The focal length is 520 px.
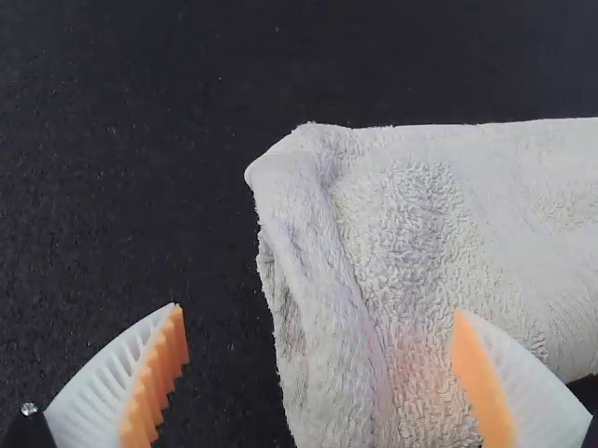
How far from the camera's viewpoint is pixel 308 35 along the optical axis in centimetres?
18.4

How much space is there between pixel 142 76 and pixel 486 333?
0.457 feet

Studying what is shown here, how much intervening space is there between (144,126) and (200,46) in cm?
3.9

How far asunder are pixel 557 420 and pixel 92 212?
5.50 inches

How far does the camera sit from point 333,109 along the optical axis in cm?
17.5

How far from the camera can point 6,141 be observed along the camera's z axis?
147 millimetres

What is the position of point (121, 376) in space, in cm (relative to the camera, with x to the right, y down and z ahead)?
(-3.9, 2.8, 8.9)

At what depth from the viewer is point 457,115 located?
185mm

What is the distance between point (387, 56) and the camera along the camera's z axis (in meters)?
0.188

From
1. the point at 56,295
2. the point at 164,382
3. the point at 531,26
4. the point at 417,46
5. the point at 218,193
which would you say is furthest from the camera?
the point at 531,26

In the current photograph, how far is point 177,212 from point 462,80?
0.398ft

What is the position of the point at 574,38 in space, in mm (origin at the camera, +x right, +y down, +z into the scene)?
(133, -103, 222)

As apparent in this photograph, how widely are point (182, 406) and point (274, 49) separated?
127mm

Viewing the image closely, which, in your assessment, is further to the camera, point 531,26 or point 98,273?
point 531,26

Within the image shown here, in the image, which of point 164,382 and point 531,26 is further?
point 531,26

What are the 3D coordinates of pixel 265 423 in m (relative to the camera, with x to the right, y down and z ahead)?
(-0.016, 0.054, 0.138)

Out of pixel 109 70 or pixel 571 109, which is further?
pixel 571 109

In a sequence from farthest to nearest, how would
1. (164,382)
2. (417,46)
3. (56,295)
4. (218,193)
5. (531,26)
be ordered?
1. (531,26)
2. (417,46)
3. (218,193)
4. (56,295)
5. (164,382)

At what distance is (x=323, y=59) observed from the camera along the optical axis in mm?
181

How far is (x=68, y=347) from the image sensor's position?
0.436 ft

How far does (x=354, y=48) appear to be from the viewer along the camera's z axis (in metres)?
0.186

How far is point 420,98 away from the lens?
0.184 meters
